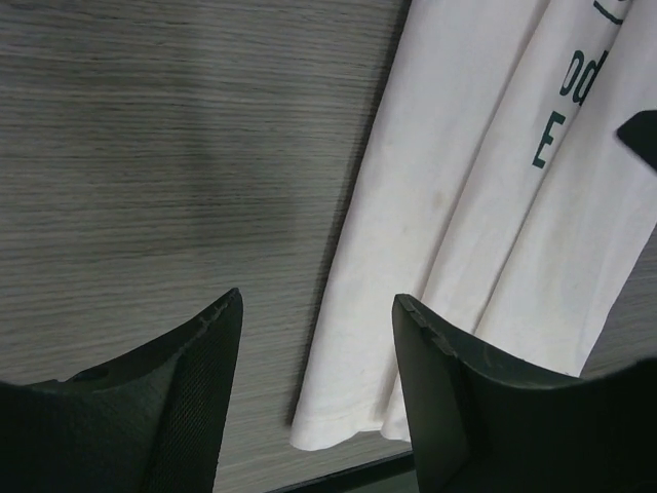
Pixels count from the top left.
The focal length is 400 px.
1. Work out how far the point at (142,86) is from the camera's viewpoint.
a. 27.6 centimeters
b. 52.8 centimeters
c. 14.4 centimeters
c
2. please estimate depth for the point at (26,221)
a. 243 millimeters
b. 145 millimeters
b
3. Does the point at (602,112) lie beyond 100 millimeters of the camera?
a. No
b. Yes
b
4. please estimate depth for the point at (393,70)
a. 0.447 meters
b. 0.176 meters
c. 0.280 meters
b
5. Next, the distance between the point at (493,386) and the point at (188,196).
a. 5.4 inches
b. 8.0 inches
a
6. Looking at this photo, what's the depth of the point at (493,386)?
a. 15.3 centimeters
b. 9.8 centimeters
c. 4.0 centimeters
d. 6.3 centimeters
d
